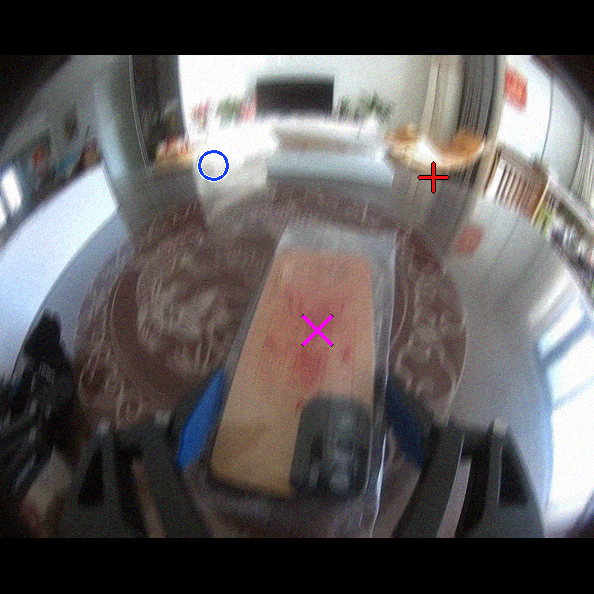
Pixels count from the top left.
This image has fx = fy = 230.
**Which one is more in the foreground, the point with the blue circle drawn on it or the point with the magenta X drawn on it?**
the point with the magenta X drawn on it

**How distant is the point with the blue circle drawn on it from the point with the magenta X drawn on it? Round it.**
45 cm

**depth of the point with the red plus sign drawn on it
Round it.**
37 cm

